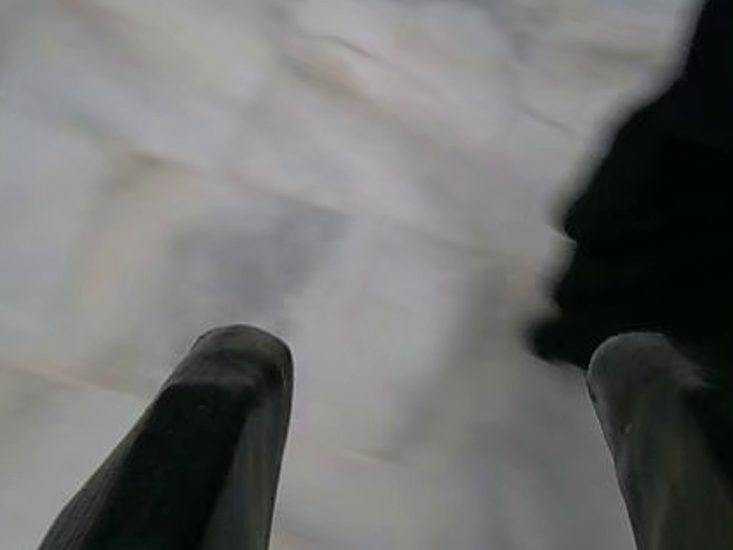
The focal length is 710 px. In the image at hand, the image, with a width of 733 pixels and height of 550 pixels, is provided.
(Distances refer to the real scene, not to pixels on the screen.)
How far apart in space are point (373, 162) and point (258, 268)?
17.2 cm

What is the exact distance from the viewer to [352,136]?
2.576 feet

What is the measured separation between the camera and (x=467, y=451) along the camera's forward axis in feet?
2.332

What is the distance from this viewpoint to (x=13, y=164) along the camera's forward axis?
76.8 centimetres

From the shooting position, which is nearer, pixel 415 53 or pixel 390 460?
pixel 390 460

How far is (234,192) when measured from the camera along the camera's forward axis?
758 mm

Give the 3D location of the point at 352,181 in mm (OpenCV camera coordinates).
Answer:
(-14, -100, 772)

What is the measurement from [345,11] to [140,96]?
249 millimetres

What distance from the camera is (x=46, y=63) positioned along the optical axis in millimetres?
790

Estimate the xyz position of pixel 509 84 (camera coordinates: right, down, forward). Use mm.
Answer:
(166, -220, 819)

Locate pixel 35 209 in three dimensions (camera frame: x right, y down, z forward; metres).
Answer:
(-0.344, -0.067, 0.758)

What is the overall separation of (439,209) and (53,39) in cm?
46.0

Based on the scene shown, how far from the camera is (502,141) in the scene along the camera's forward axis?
80.0 cm

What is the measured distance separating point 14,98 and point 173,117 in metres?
0.169

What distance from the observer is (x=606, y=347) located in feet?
0.350

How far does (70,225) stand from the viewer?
0.752m

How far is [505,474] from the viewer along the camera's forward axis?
2.336 feet

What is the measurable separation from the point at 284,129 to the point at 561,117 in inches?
12.47

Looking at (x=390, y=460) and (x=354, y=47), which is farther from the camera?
(x=354, y=47)

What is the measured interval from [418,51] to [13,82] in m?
0.443
